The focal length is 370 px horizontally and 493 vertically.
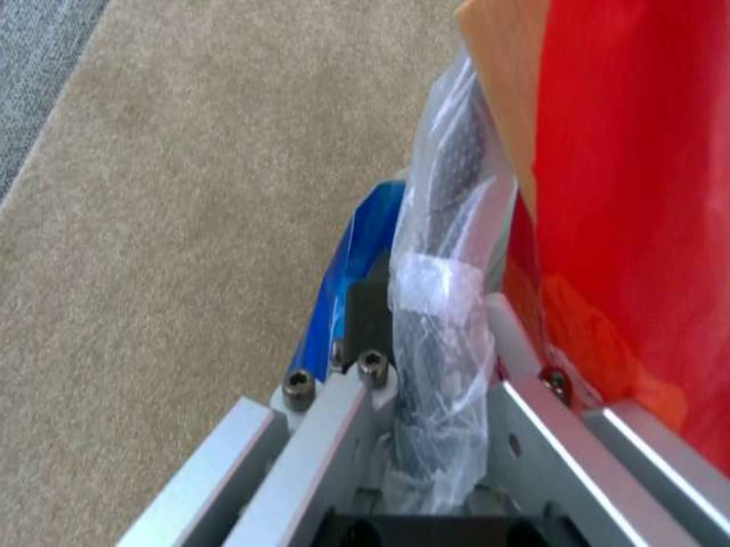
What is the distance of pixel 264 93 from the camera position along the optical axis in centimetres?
46.2

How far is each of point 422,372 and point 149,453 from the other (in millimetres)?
334

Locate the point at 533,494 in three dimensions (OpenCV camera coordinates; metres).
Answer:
(0.036, 0.035, 0.079)

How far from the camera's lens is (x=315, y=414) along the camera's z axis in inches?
3.19

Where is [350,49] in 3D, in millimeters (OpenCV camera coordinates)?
(-16, -234, 508)

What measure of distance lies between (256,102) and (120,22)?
7.06 inches

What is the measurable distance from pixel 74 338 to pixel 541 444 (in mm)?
415

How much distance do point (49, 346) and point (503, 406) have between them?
16.42 inches

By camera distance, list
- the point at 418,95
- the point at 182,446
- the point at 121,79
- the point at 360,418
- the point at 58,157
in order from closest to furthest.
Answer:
the point at 360,418
the point at 182,446
the point at 58,157
the point at 121,79
the point at 418,95

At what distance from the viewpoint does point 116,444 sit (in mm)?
334

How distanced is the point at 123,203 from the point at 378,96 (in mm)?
319

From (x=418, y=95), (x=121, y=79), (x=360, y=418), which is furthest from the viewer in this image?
(x=418, y=95)

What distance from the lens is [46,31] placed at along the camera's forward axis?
1.401ft

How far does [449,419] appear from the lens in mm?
95

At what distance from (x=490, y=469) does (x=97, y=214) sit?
0.432 m

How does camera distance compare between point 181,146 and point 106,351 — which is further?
point 181,146

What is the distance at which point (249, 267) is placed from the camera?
0.401 meters

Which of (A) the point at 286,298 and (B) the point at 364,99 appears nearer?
(A) the point at 286,298

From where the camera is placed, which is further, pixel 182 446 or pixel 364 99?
pixel 364 99

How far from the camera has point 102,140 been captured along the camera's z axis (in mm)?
405

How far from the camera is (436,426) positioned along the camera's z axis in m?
0.096

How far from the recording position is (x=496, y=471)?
0.093 metres

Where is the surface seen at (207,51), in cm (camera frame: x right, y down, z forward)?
(-19.4, -21.2, 46.1)
